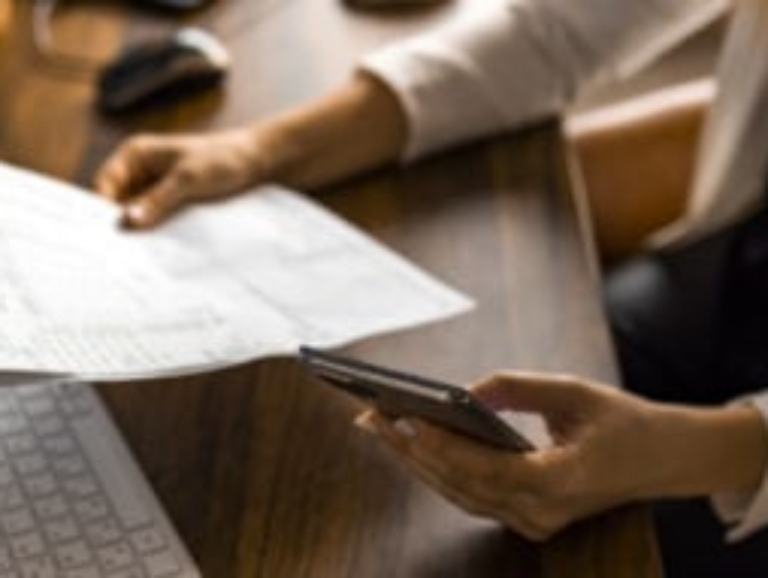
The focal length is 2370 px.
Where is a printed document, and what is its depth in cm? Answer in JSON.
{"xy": [128, 282], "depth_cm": 118.4}
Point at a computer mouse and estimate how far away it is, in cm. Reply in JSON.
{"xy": [161, 71], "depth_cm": 142.3}
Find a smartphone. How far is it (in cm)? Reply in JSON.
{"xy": [415, 397], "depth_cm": 103.6}
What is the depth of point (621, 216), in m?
1.52
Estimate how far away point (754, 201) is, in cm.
141.6
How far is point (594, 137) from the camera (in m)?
1.49
